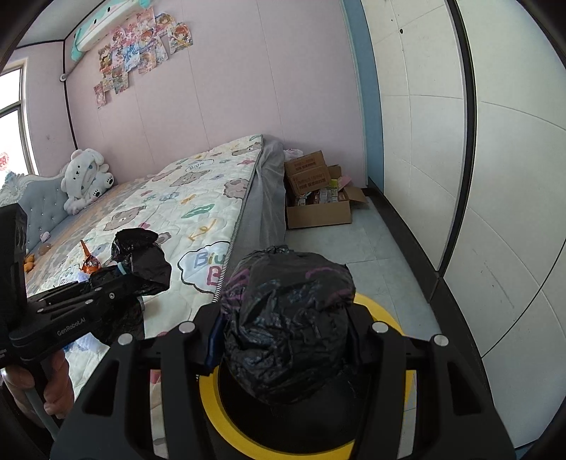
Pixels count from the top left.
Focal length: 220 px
Pixel (x=202, y=128): more than 80 cm from the lens or not?
Yes.
Pixel (x=277, y=321): more than 5 cm from the lens or not?
Yes.
Estimate, in the real 3D scene, the distance from pixel (x=157, y=135) to pixel (x=185, y=198). Answer in cm. Roughly is fine.
129 cm.
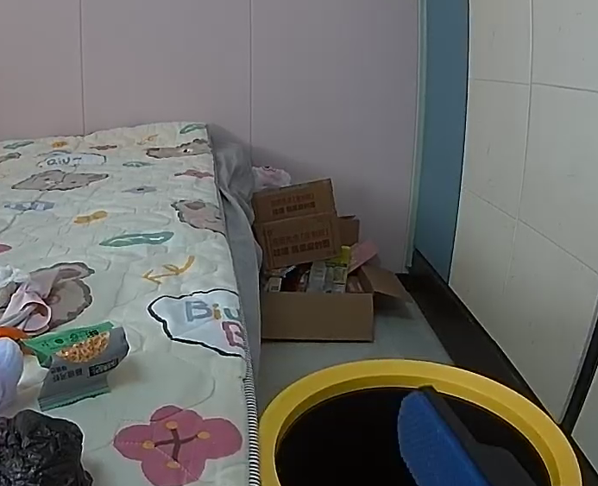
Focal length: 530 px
Pixel (x=535, y=428): more than 60 cm from the lens or not?
No.
Pixel (x=26, y=57): more than 97 cm from the lens or not?
Yes.
Estimate, in the real 3D scene, the distance from pixel (x=194, y=293) to pixel (x=535, y=428). Answer in cm. Roughly is fine.
39 cm.
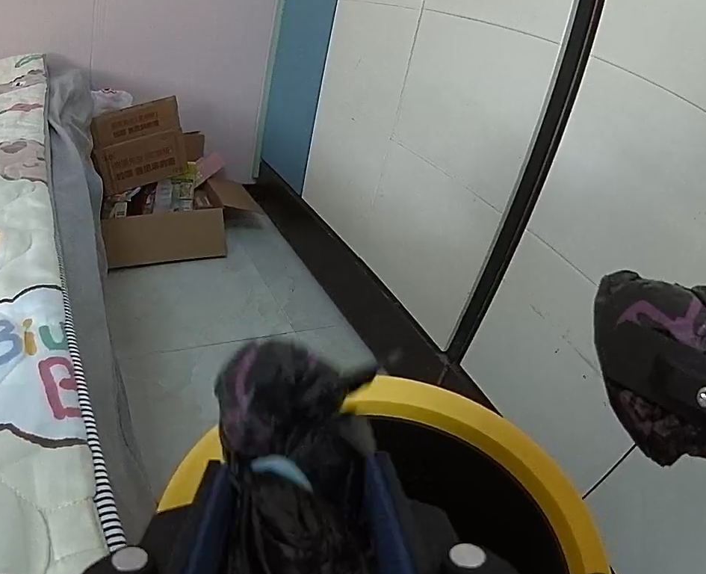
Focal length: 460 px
Pixel (x=372, y=167): more than 160 cm from the lens or not?
No.
Pixel (x=362, y=196): more than 46 cm from the lens or not?
Yes.
Estimate, in the real 3D scene, the distance from pixel (x=372, y=167) to pixel (x=229, y=315). Answer in cm. Roughly is fine.
53 cm.
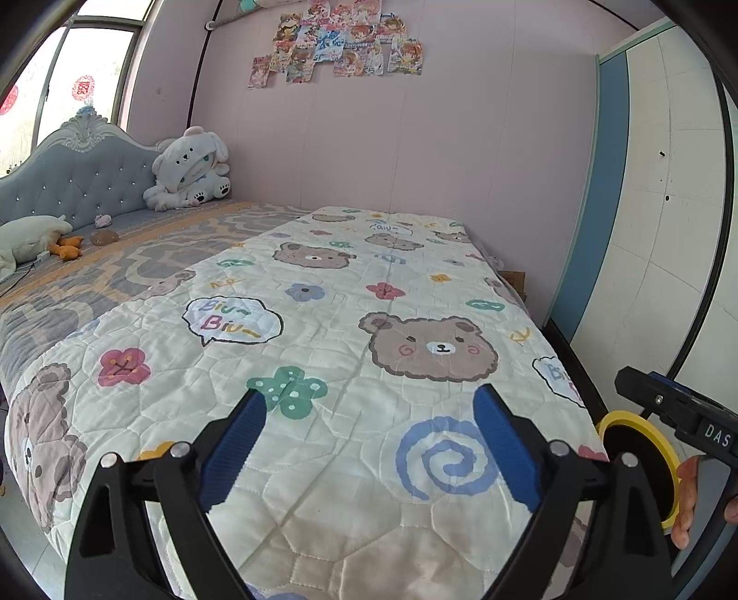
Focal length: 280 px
Pixel (x=232, y=129): more than 80 cm from the lens or not?
Yes.
Pixel (x=144, y=201): more than 80 cm from the lens or not?
Yes.
Estimate, in the real 3D scene, the distance from pixel (x=246, y=151) to pixel (x=560, y=198). Answer in cm. Roughly is fine.
215 cm.
